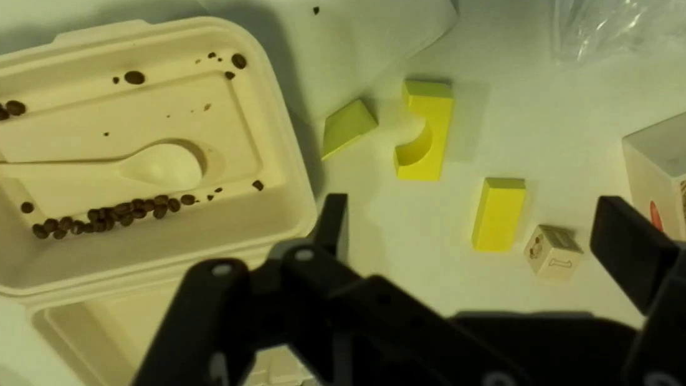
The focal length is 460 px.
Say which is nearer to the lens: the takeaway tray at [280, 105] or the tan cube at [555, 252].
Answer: takeaway tray
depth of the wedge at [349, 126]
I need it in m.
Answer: 0.289
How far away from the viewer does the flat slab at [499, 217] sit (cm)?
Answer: 35.1
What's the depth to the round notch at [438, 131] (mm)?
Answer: 300
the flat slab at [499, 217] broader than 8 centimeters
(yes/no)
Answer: No
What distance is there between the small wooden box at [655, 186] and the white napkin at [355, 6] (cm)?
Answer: 24.0
